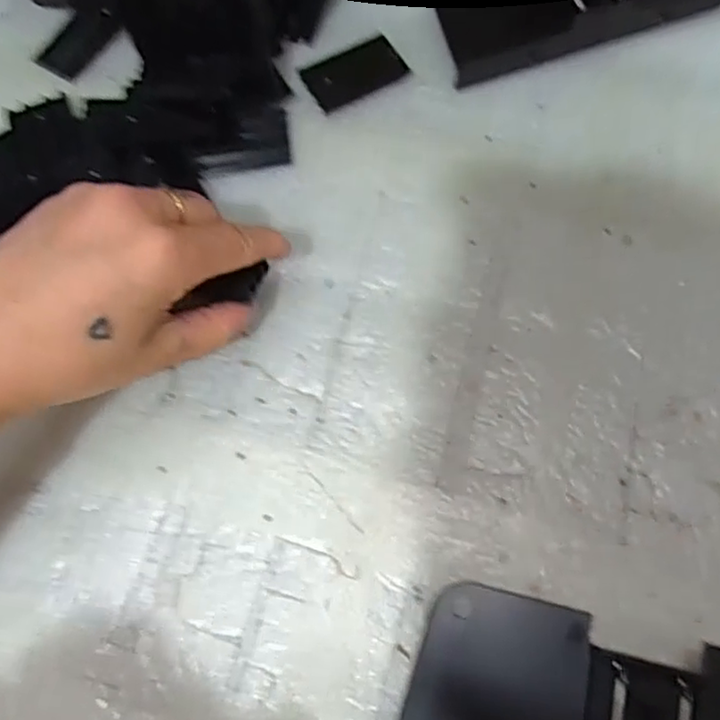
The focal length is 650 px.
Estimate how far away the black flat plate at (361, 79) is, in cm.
36.3
